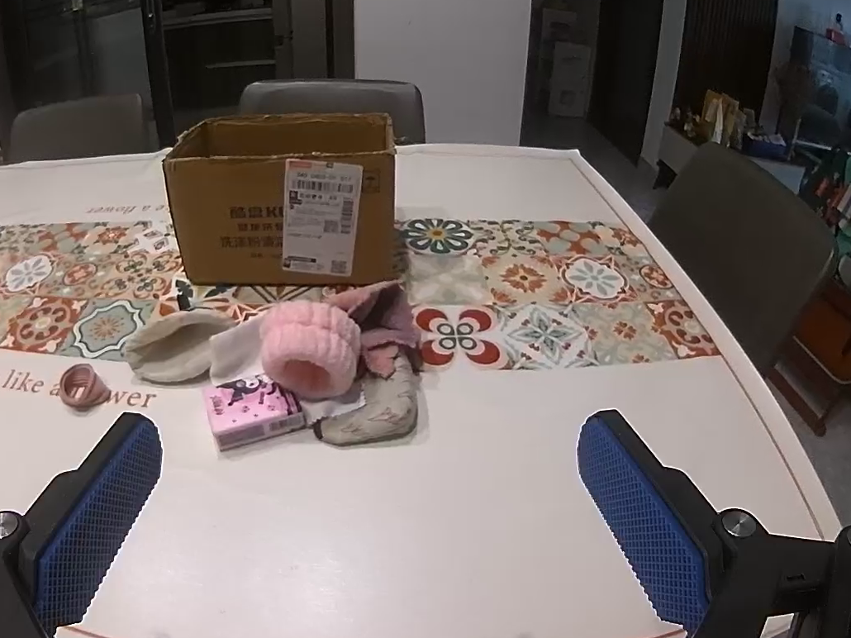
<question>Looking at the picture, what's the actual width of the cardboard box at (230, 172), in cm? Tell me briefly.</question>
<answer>That'd be about 22.7cm.</answer>
